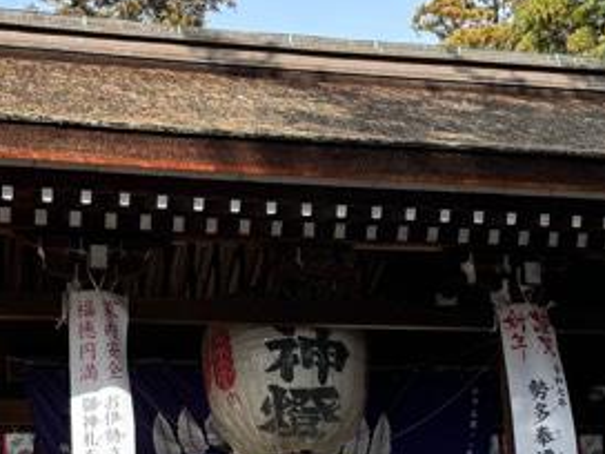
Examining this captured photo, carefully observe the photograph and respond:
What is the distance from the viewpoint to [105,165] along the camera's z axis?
22.0ft

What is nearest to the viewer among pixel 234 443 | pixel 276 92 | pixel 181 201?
pixel 181 201

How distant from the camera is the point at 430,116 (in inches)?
372

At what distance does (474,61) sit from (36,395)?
6.07 metres

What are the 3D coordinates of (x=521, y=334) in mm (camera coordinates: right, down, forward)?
(1792, 901, 8232)

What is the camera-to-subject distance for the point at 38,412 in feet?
28.1

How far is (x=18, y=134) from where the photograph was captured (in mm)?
6604

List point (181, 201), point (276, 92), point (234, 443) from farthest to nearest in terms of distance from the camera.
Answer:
point (276, 92) → point (234, 443) → point (181, 201)

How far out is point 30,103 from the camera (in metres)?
7.89

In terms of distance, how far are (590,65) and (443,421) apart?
4635 millimetres

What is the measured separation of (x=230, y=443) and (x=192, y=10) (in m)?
18.6

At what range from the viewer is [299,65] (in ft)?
35.3

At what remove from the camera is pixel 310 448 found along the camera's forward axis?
8.27 m

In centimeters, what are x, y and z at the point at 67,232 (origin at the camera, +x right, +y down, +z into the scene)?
(-177, 4, 731)

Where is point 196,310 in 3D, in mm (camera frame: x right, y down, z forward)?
(-868, 682, 7959)

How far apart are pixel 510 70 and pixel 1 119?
6664mm

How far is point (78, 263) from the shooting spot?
738 cm

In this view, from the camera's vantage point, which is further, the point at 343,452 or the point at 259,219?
the point at 343,452

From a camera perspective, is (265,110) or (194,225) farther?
(265,110)

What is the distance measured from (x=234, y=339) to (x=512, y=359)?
90.4 inches

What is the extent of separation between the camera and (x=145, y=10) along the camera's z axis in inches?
1010

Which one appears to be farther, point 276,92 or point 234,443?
point 276,92

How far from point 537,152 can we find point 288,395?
272cm
